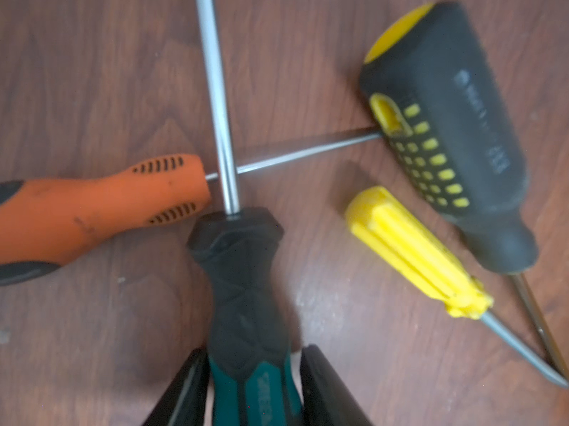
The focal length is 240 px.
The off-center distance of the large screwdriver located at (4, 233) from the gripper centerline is 2.4 inches left.
